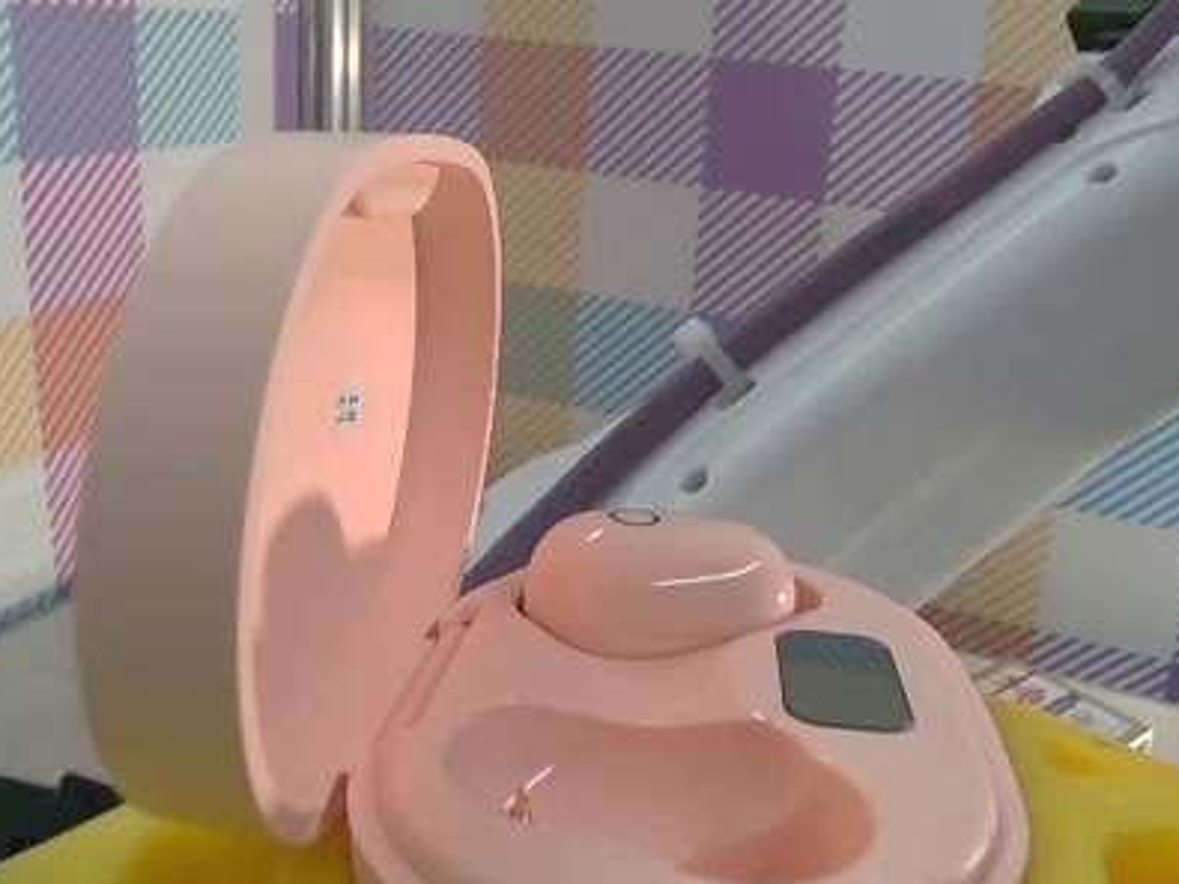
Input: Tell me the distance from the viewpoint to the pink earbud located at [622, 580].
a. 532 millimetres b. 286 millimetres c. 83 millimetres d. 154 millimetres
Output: c.
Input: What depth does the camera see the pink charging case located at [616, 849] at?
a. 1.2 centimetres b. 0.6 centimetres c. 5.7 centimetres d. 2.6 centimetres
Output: c.
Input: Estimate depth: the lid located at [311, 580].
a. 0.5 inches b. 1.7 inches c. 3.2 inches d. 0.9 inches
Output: c.
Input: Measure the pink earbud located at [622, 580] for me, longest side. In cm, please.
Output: 2.0 centimetres
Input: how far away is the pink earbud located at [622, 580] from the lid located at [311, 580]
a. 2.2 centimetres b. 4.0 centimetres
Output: a.
